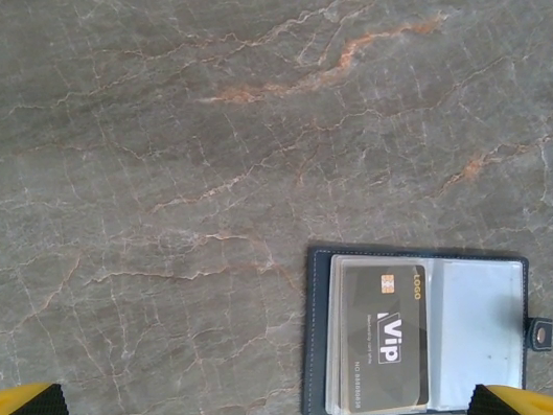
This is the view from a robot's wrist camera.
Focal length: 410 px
Which is more close to camera, the bench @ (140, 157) or the card holder? bench
Please work out how wide the card holder is. In inches, please. No need to be exact. 4
What depth does the camera see the black VIP card at? In inches, please. No need to be exact. 10
